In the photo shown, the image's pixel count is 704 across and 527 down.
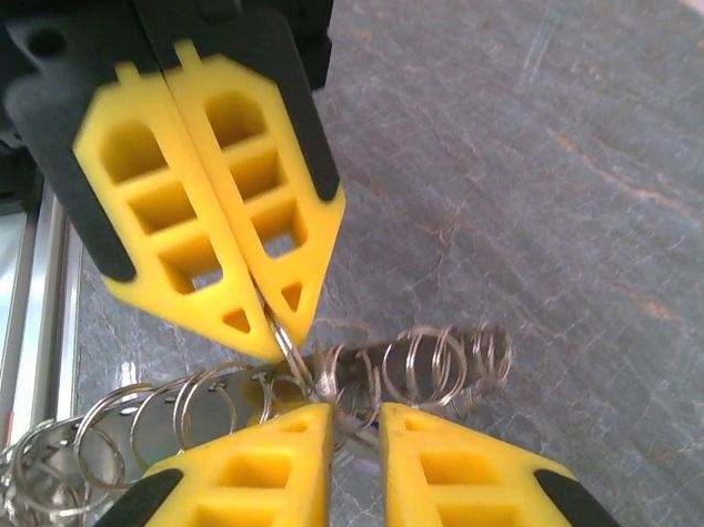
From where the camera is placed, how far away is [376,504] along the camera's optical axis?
21.7 centimetres

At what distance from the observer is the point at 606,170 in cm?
36.2

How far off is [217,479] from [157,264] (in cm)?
4.2

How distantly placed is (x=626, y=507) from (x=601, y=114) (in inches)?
13.33

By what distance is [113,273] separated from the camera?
3.27 inches

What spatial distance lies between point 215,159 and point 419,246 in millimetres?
234

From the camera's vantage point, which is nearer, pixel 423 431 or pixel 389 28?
pixel 423 431

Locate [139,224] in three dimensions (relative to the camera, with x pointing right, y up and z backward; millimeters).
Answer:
(-41, 7, -83)

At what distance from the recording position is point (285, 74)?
89 mm

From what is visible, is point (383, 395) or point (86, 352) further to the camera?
point (86, 352)

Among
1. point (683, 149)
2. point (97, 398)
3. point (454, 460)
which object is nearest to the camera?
point (454, 460)

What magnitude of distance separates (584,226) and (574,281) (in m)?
0.054

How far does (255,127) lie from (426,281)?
21.4 cm

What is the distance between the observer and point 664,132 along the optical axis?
1.291 feet

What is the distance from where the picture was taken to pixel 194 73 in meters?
0.084

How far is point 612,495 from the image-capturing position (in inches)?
8.75

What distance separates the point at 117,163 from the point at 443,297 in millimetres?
231

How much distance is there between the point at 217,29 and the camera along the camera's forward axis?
0.084 m

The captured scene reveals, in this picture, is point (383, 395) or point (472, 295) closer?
point (383, 395)

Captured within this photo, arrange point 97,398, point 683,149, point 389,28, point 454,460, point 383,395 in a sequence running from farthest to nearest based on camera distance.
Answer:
1. point 389,28
2. point 683,149
3. point 97,398
4. point 383,395
5. point 454,460

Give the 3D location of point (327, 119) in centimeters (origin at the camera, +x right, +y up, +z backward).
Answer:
(-2.2, 12.8, -38.4)

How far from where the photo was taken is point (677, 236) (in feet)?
1.060

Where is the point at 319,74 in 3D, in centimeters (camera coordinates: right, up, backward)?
(-1.1, 6.2, -14.3)
